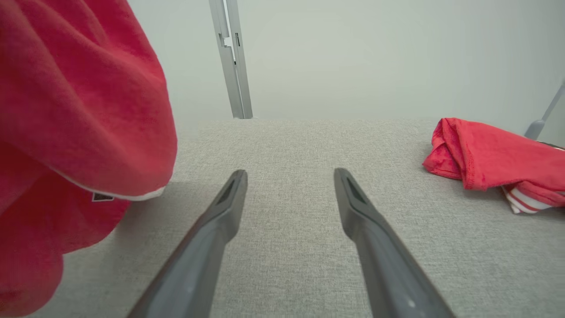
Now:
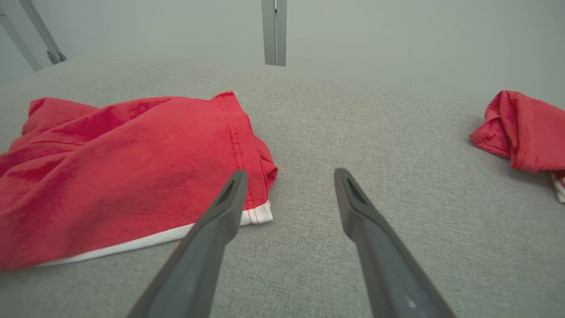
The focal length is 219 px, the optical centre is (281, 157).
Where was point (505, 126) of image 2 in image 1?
[451, 151]
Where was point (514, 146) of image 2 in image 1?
[463, 169]
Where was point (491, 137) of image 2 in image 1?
[441, 162]
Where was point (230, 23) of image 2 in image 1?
[195, 83]
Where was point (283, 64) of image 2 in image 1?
[250, 116]
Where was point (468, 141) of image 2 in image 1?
[422, 169]
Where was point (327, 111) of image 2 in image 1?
[292, 160]
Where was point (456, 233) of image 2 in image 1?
[426, 266]
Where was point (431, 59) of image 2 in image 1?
[381, 93]
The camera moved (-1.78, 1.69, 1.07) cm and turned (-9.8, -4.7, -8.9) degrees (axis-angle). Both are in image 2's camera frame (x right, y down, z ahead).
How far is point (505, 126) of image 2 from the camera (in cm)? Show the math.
Match in image 1: (451, 151)
Lens distortion: too large to triangulate
Depth: about 23.1 cm
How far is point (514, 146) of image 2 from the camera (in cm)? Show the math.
Match in image 1: (463, 169)
Lens distortion: too large to triangulate
Depth: about 20.9 cm
